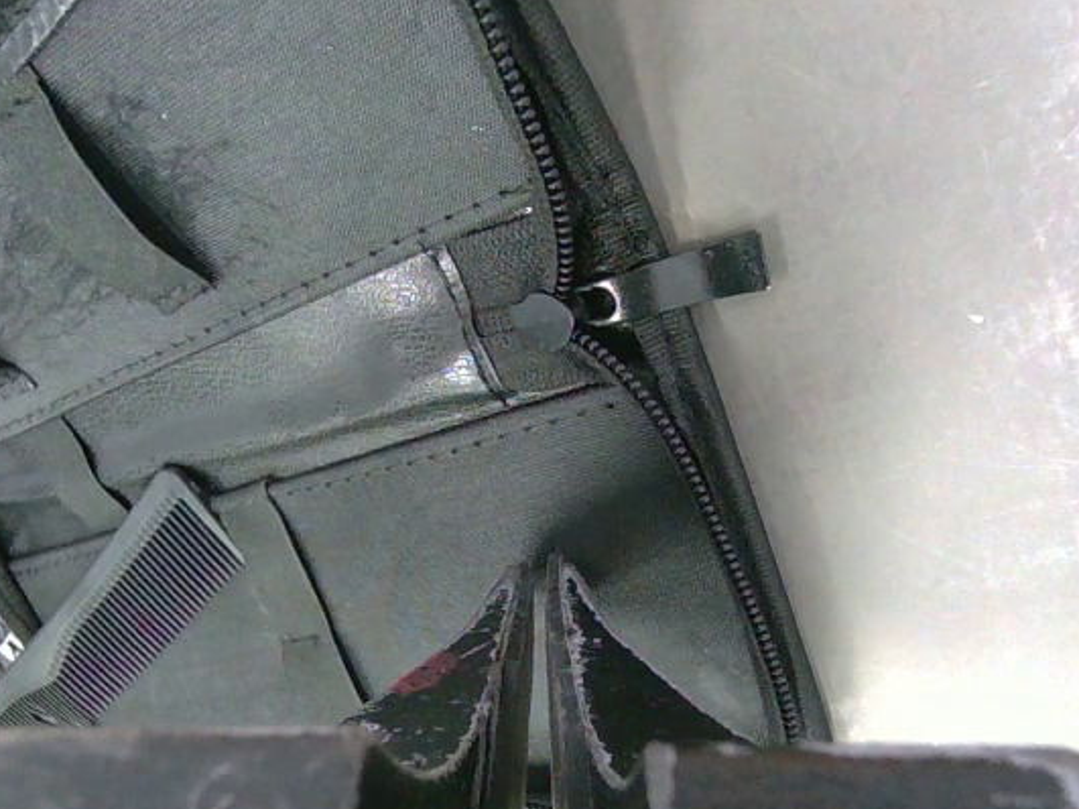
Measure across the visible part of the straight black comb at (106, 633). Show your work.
Actual size ≈ 2.8 cm
Edge pixels: (66, 601), (147, 666)
Size in the image = sqrt((147 - 66)^2 + (666 - 601)^2) = 104 px
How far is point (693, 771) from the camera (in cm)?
3.4
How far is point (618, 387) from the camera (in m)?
0.130
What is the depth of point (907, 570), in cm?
12.9
